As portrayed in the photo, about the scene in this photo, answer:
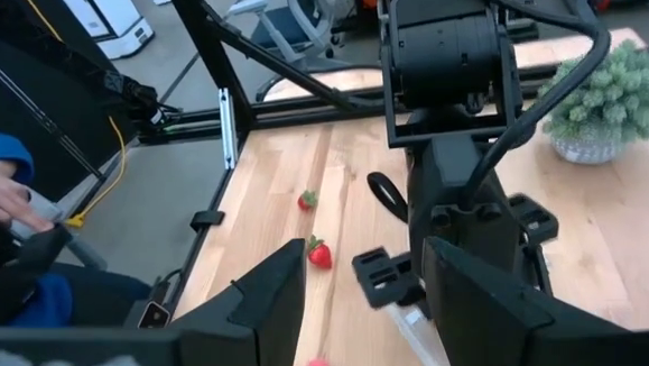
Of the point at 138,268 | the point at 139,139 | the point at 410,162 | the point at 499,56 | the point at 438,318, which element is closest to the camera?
the point at 438,318

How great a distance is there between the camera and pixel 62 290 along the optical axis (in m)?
0.817

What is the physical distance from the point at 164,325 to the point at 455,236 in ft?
1.449

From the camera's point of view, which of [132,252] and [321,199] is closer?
[321,199]

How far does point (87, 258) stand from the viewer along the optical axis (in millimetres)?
1118

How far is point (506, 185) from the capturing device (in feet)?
1.691

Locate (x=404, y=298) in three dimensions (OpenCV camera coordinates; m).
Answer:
(0.065, 0.094, 0.292)

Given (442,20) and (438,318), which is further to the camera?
(442,20)

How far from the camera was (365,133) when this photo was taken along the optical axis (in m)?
0.674

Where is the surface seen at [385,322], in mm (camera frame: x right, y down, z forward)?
(73, 167, 429)

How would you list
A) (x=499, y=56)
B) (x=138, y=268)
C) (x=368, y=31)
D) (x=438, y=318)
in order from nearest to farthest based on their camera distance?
(x=438, y=318), (x=499, y=56), (x=138, y=268), (x=368, y=31)

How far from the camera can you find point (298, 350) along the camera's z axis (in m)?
0.432

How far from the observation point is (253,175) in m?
0.672

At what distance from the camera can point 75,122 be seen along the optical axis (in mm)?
2235

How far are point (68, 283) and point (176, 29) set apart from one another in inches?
145.77

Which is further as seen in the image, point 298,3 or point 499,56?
point 298,3

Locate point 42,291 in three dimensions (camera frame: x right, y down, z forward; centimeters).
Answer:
(-60.0, 23.0, 76.5)

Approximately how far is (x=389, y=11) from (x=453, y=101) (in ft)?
0.233

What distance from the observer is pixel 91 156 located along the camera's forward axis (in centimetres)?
233.6

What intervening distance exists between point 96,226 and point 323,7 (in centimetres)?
184.3

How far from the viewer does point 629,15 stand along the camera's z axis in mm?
2158

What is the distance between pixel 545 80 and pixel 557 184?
9.41 inches

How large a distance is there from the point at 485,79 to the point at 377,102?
47.4cm
